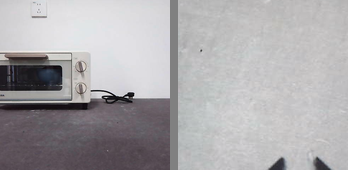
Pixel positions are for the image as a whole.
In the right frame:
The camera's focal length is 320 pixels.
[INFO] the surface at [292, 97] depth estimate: 424 mm.
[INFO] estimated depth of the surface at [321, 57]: 449 mm.
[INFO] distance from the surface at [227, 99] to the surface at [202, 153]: 76 mm.
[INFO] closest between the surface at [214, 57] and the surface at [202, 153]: The surface at [202, 153].
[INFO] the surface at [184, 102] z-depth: 431 mm.
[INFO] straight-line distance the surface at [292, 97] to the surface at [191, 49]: 158 mm.
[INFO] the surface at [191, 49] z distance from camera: 469 mm.
